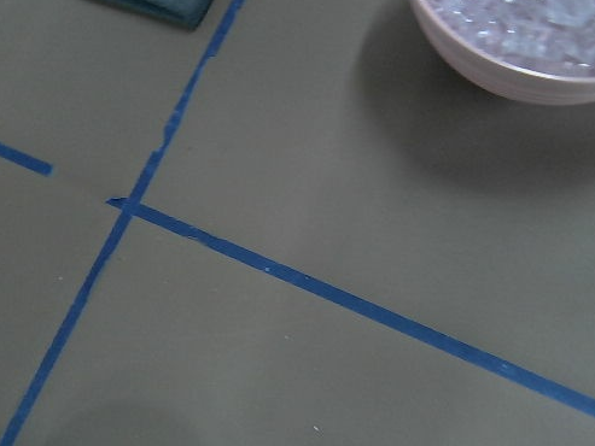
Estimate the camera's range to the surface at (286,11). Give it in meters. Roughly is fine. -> Around 0.43 meters
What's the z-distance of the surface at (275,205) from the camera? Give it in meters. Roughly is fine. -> Around 0.39 meters
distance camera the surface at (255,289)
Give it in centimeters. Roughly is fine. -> Around 38 centimeters
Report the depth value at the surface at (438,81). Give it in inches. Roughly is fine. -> Around 16 inches
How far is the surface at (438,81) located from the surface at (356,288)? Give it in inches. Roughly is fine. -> Around 6 inches
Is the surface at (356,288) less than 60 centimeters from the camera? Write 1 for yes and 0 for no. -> 1
